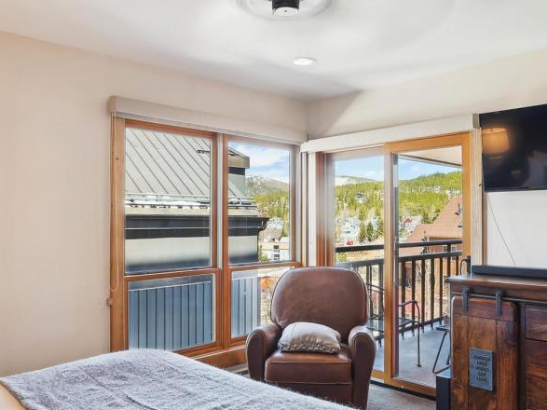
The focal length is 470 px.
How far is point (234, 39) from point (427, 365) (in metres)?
2.94

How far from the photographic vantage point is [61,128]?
10.3ft

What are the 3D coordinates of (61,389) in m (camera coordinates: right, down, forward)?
(-0.84, 0.75, 1.90)

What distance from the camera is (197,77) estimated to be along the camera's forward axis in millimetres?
3800

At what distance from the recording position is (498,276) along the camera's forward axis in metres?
2.75

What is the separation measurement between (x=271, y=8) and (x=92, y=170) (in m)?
1.64

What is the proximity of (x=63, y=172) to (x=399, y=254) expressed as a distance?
8.37 feet

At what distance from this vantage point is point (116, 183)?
335 centimetres

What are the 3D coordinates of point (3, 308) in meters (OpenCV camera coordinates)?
(-1.58, 0.62, 2.85)

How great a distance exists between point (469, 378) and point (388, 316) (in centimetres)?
110

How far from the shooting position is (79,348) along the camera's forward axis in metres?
3.13

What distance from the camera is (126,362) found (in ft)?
7.19

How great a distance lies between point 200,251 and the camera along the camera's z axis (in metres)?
3.90

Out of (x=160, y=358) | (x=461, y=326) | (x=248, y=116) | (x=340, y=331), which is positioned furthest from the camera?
(x=248, y=116)

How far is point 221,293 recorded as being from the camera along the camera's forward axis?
12.9 ft

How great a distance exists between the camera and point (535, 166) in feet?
9.53

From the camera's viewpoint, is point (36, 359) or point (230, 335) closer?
point (36, 359)

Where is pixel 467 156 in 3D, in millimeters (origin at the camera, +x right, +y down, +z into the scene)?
(1436, -353, 3375)

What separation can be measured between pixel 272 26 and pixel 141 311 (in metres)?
2.19

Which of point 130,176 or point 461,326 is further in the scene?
point 130,176

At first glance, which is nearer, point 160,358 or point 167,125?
point 160,358

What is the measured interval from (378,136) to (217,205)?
57.2 inches

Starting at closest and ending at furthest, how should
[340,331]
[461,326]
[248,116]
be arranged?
[461,326] < [340,331] < [248,116]
